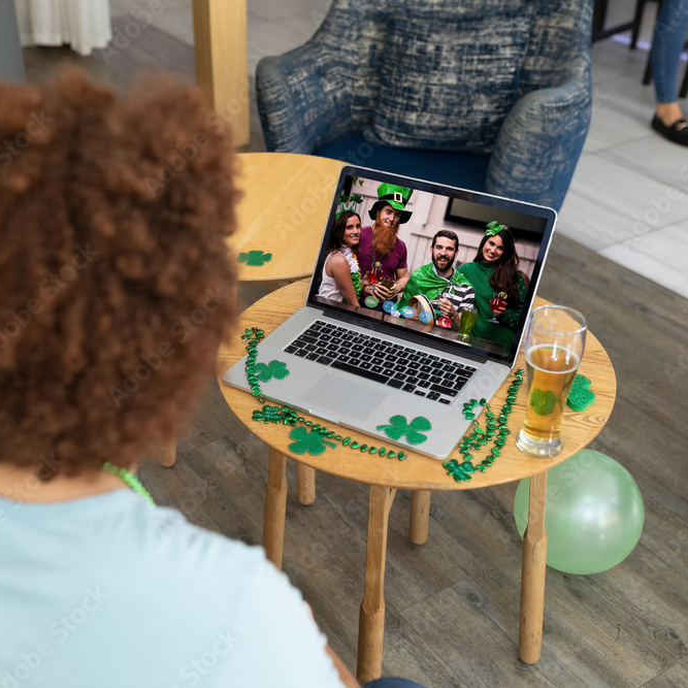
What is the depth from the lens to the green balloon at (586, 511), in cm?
156.7
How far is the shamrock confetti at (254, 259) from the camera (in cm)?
172.9
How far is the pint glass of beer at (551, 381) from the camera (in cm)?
120.6
